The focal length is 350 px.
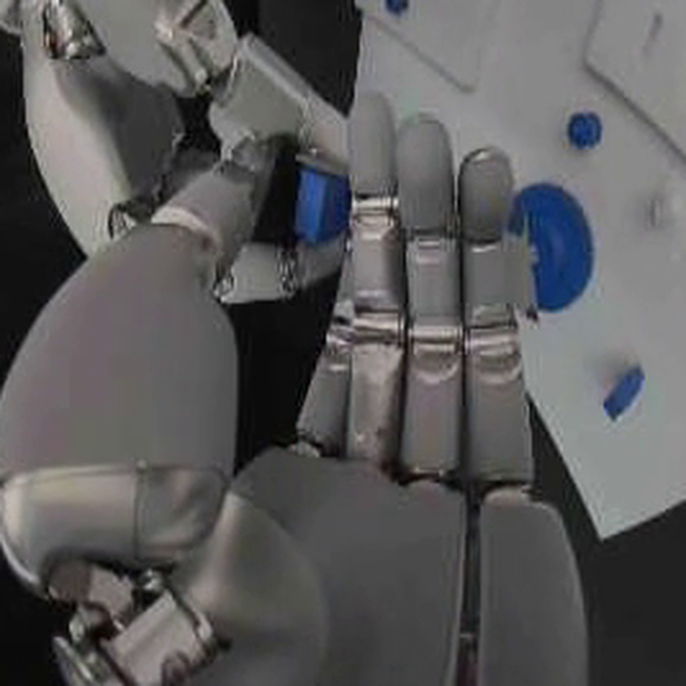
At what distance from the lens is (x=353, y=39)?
29.8 centimetres

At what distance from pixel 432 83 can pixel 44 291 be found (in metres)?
0.86

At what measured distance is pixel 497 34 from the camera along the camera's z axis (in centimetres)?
16.2

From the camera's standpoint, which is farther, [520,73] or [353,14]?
[353,14]

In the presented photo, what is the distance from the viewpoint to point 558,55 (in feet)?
0.45

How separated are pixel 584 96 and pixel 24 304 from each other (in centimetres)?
97.2

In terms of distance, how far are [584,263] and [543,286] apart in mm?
26

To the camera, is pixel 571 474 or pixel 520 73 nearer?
pixel 520 73

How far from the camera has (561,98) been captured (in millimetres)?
146

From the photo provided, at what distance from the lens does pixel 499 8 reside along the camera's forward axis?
152 mm

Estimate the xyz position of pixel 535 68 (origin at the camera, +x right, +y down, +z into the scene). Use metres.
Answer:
(0.110, -0.111, 0.151)

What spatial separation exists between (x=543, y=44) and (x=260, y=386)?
590 mm

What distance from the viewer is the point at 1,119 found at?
0.76 metres

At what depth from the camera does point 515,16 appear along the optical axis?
146 mm

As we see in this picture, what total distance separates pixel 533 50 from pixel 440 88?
0.08 meters

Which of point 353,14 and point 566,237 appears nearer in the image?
point 566,237

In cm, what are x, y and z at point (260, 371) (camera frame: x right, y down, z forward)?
(-15.0, 4.4, 64.1)

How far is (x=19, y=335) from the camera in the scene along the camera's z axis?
56.7cm

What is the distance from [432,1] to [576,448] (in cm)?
25.1

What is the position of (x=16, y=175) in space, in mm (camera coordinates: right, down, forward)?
(-1037, -380, 738)

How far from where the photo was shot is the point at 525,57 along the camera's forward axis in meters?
0.15
